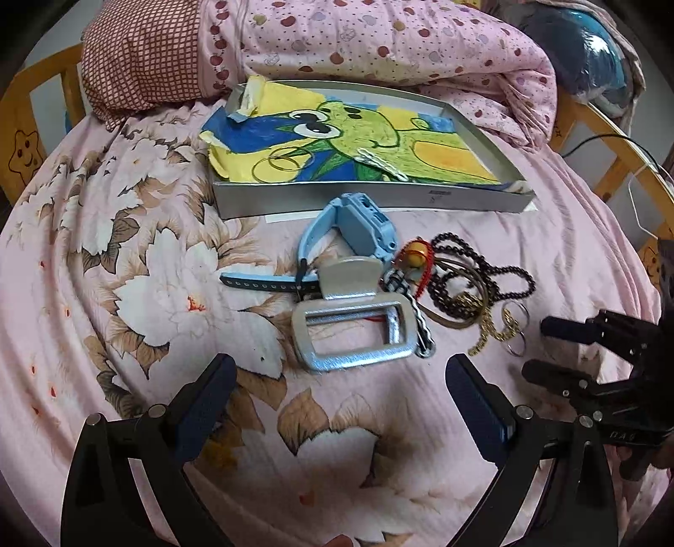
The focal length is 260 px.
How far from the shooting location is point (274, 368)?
0.130 m

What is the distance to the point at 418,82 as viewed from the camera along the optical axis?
12.92 inches

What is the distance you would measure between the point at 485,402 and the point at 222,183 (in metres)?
0.188

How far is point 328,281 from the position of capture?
0.125 m

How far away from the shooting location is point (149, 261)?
0.474 feet

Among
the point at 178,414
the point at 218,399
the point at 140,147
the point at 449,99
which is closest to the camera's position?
the point at 178,414

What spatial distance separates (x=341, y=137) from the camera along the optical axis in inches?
10.37

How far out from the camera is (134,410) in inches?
3.50

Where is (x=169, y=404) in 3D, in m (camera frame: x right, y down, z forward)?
(-0.056, 0.041, 0.066)

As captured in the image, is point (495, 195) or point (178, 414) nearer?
point (178, 414)

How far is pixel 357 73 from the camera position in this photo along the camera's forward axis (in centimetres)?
28.3

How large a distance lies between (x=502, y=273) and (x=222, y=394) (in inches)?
8.92

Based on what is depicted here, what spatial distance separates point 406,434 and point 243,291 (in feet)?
0.412

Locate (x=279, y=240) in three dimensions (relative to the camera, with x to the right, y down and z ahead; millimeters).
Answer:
(-42, -31, 177)

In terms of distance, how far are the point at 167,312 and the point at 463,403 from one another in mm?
164

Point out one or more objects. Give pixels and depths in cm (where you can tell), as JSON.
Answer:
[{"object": "rolled quilt", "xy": [379, 46]}, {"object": "blue watch", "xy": [358, 229], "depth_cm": 16.1}, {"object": "bed", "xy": [139, 269], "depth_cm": 14.1}, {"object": "tray", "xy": [407, 197], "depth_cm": 20.2}, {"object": "silver hair clip", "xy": [352, 333], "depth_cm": 14.8}, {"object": "pale chain", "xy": [379, 162]}]

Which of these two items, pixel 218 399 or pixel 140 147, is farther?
pixel 140 147

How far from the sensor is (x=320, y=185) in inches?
6.77
